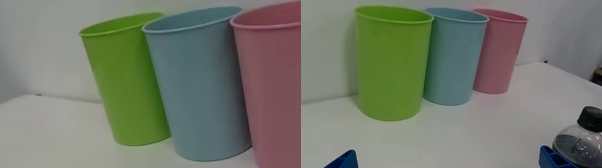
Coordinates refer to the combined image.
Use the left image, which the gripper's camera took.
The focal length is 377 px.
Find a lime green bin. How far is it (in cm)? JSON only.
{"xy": [126, 79], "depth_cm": 64.3}
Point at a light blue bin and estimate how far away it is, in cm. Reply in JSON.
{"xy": [203, 85], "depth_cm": 54.5}
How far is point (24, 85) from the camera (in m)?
1.158
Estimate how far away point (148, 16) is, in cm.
72.8
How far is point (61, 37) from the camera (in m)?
0.941
